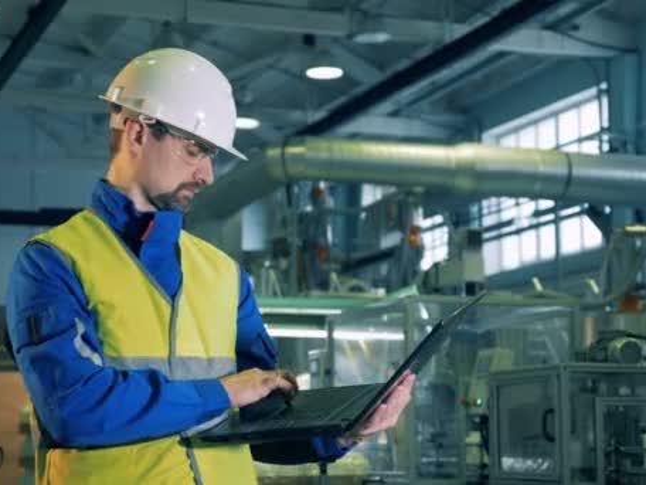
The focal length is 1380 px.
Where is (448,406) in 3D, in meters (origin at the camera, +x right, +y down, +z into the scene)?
(0.98, 1.27, 10.75)

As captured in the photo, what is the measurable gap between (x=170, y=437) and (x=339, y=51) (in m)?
15.1

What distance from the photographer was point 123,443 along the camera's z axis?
202 cm

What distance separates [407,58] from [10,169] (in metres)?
7.47

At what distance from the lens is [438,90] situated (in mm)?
18566

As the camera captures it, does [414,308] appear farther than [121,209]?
Yes

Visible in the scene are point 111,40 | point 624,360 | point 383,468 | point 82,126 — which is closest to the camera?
point 624,360

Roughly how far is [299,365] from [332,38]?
486cm

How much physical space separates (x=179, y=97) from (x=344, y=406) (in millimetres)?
567

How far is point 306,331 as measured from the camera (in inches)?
500

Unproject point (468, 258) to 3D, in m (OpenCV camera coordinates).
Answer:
(1.21, 0.14, 11.52)

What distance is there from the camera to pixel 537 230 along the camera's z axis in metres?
17.2

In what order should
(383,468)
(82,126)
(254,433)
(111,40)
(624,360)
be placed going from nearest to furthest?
(254,433) → (624,360) → (383,468) → (111,40) → (82,126)

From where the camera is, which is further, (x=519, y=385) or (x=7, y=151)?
(x=7, y=151)

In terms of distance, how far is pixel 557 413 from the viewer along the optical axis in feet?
26.8

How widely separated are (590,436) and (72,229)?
6422 millimetres

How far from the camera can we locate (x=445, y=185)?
12.4 m

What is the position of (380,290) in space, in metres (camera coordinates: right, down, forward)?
(0.64, 0.53, 15.34)

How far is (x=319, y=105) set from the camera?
64.3ft

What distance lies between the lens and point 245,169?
42.6ft

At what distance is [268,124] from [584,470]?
12.5 meters

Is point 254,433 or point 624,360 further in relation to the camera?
point 624,360

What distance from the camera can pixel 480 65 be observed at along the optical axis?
17.4 metres
